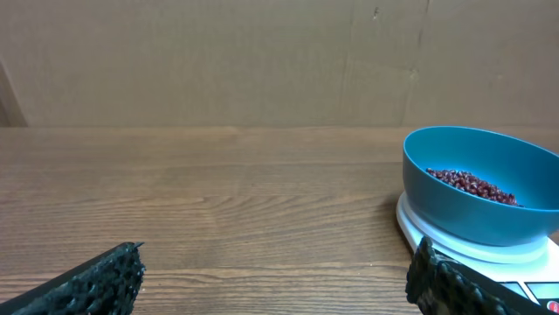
<question>How far apart are the fingertips and the scale at pixel (521, 266)? Tell me briefly.</question>
<answer>Roughly 302 millimetres.</answer>
<question>fingertips—the bowl at pixel (507, 161) distance? Tell me briefly.</question>
<answer>Estimated at 375 millimetres.</answer>
